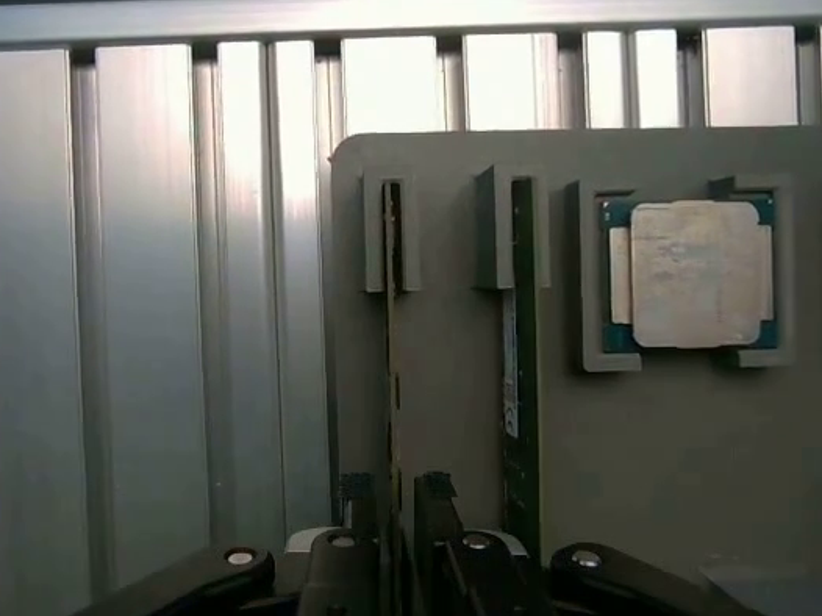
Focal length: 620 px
<question>After spinning the image half a turn, is the square silver processor on the left-hand side?</question>
<answer>Yes</answer>
<question>Where would you grab the square silver processor, its left or right side, to pull it out toward the nearest side edge of the image?</question>
<answer>Right</answer>
